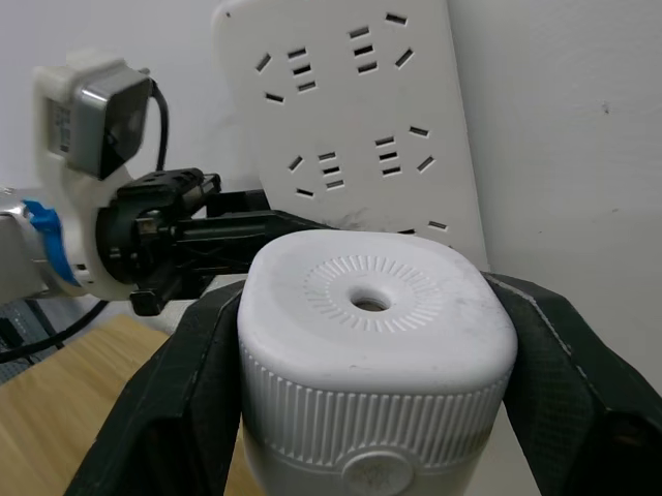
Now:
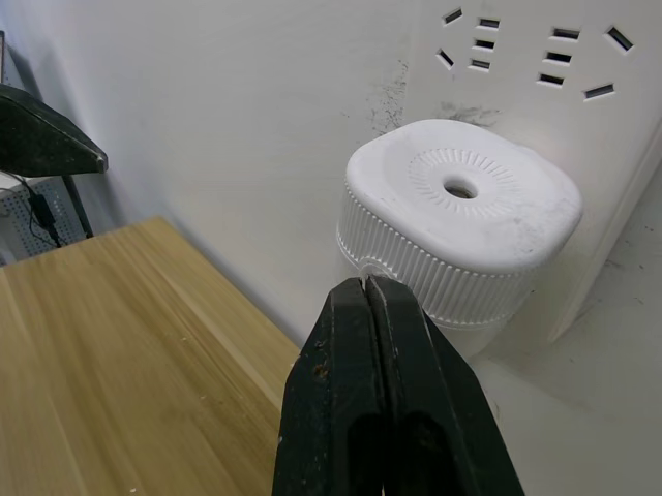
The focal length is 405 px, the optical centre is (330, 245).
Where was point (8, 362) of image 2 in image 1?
[4, 483]
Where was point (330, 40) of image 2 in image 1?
[236, 164]
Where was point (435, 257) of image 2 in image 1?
moved
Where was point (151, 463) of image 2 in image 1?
out of view
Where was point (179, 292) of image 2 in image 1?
hidden
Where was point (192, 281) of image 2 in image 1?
hidden
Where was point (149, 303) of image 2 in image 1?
hidden
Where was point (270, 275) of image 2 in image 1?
hidden
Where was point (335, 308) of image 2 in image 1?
on the gripper
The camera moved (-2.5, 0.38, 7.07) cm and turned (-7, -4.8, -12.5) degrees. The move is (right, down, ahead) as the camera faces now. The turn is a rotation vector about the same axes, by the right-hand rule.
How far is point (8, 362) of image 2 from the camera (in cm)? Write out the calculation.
In image 1: (4, 483)
Lens distortion: small
With the camera's turn undone = (4, 483) rotated by (7, 4.8, 12.5) degrees = (37, 346)
Disparity in x = 37 − 8 = 29 px
Pixels from centre = 37 − 330 = -293 px
Depth = (focal length × move right − pixels from centre × move ahead) / disparity = (405 × (-2.5) − (-293) × 7.07) / 29 = (-1012.5 − (-2071.51)) / 29 = 1059.01 / 29 = 36.5 cm
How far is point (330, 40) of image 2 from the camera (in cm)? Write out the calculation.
In image 1: (236, 164)
Lens distortion: small
With the camera's turn undone = (236, 164) rotated by (7, 4.8, 12.5) degrees = (294, 97)
Disparity in y = 97 − 40 = 57 px
Pixels from centre = 97 − 245 = -148 px
Depth = (focal length × move down − pixels from centre × move ahead) / disparity = (405 × 0.38 − (-148) × 7.07) / 57 = (153.9 − (-1046.36)) / 57 = 1200.26 / 57 = 21.1 cm
